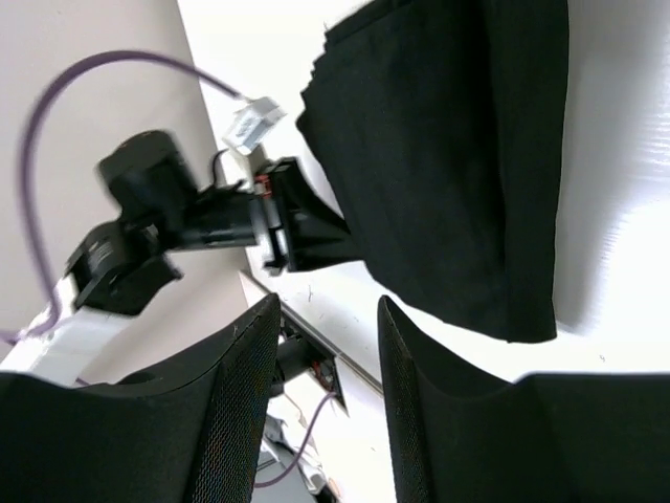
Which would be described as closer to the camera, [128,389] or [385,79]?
[128,389]

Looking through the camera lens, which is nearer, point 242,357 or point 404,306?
point 242,357

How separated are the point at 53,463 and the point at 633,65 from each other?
0.785ft

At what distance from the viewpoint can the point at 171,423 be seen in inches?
2.28

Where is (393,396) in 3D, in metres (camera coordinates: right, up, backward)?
(0.012, -0.035, -0.097)

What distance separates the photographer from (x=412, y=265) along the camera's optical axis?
0.297 m

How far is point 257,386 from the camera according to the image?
0.111 metres

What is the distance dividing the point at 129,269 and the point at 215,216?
94mm

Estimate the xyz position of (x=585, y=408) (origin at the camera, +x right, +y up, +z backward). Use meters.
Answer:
(0.019, -0.013, -0.032)

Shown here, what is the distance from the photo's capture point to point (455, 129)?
0.235 m

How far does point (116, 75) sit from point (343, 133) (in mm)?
589

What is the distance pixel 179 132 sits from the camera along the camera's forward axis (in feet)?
2.518

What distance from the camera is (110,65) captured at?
67.9 centimetres

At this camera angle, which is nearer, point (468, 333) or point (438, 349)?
point (438, 349)

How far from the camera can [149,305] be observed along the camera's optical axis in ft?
2.728

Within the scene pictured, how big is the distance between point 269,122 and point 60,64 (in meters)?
0.522

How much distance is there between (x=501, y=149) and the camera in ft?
0.733

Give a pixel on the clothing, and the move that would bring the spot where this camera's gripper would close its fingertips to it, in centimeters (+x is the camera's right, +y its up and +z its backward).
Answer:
(440, 157), offset (6.3, 7.3, -9.5)
